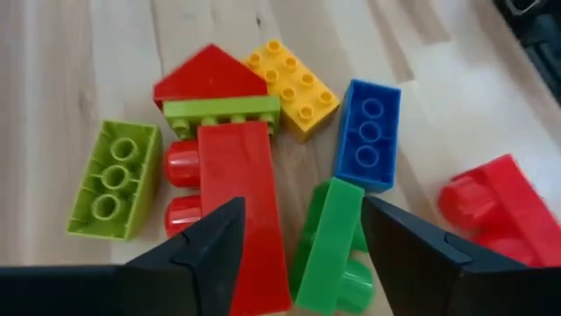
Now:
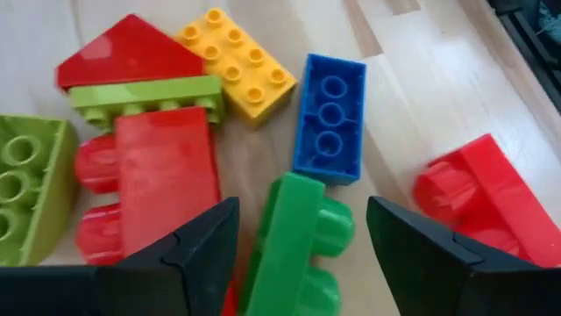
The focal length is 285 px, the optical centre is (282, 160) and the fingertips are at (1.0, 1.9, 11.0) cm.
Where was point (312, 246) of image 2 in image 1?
[352, 243]
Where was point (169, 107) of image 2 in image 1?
[238, 120]
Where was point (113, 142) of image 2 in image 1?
[194, 147]
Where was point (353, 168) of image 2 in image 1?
[388, 177]
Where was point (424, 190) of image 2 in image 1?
[448, 200]
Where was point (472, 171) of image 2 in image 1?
[492, 186]
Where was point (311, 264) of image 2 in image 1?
[350, 258]
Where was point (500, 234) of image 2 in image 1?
[515, 243]
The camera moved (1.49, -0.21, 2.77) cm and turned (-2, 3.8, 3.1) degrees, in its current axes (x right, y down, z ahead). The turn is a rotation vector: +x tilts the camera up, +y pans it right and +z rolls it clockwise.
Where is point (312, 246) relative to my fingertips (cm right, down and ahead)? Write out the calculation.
Same point in image 1: (352, 243)
Lens distortion: small
Without the rotation = (352, 243) rotated by (2, -3.8, -3.1) degrees = (336, 228)
Disparity in x = 336 − 312 = 24 px
Pixels from centre = 336 − 282 = 54 px
Depth = (focal length × move right − pixels from centre × move ahead) ÷ disparity = (285 × 1.49 − 54 × 2.77) ÷ 24 = (424.65 − 149.58) ÷ 24 = 275.07 ÷ 24 = 11.5 cm
Right of the camera = (x − centre x) × depth ÷ focal length = (312 − 282) × 11.5 ÷ 285 = 1.2 cm
Down from the camera = (y − centre y) × depth ÷ focal length = (246 − 160) × 11.5 ÷ 285 = 3.5 cm
From the fingertips = (right, down, depth) − fingertips = (1.2, 3.5, 11.5) − (1.0, 1.9, 11.0) = (0.2, 1.6, 0.5) cm
If I closed now, would that point be between the fingertips? maybe
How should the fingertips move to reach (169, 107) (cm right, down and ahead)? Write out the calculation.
Same point in image 1: (238, 120)
Lens distortion: small
Without the rotation = (238, 120) rotated by (2, -3.8, -3.1) degrees = (216, 112)
Disparity in x = 216 − 169 = 47 px
Pixels from centre = 216 − 282 = -66 px
Depth = (focal length × move right − pixels from centre × move ahead) ÷ disparity = (285 × 1.49 − (-66) × 2.77) ÷ 47 = (424.65 − (-182.82)) ÷ 47 = 607.47 ÷ 47 = 12.9 cm
Right of the camera = (x − centre x) × depth ÷ focal length = (169 − 282) × 12.9 ÷ 285 = -5.1 cm
Down from the camera = (y − centre y) × depth ÷ focal length = (107 − 160) × 12.9 ÷ 285 = -2.4 cm
From the fingertips = (right, down, depth) − fingertips = (-5.1, -2.4, 12.9) − (1.0, 1.9, 11.0) = (-6.1, -4.3, 1.9) cm
If I closed now, would that point be between the fingertips? no
